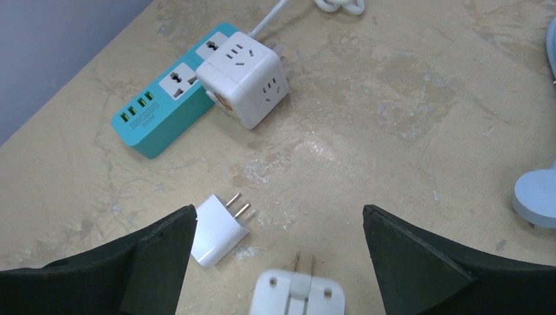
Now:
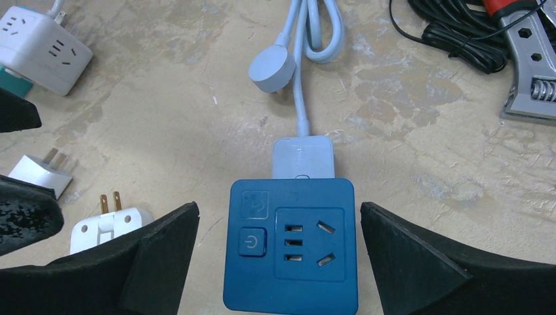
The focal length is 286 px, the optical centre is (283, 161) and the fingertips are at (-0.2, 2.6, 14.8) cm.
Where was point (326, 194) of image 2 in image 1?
out of view
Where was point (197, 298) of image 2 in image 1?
out of view
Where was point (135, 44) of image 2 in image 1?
[337, 94]
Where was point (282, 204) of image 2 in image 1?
out of view
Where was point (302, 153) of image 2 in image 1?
out of view
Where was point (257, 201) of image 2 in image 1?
out of view
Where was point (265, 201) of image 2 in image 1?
out of view
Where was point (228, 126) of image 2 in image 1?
[451, 235]
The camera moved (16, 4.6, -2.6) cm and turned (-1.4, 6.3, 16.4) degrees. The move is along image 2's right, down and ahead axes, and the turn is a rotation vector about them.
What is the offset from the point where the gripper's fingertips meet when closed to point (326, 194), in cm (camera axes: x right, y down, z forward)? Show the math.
Match in image 1: out of view, so can't triangulate
Depth ≈ 12.9 cm
Right of the camera = (x - centre x) × depth / focal length = (326 - 283) × 12.9 / 286 = 1.9 cm
Down from the camera = (y - centre y) × depth / focal length = (194 - 161) × 12.9 / 286 = 1.5 cm
Offset = (right, down, depth) - fingertips = (1.9, 1.5, 12.9) - (-0.2, 2.6, 14.8) = (2.1, -1.1, -1.9) cm
If I closed now, would that point be between the fingertips? no
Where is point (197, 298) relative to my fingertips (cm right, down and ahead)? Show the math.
Match in image 1: out of view, so can't triangulate
Depth ≈ 21.2 cm
Right of the camera ≈ -6.5 cm
Down from the camera ≈ 10.3 cm
Offset = (right, down, depth) - fingertips = (-6.5, 10.3, 21.2) - (-0.2, 2.6, 14.8) = (-6.3, 7.7, 6.4) cm
If I closed now, would that point be between the fingertips? no
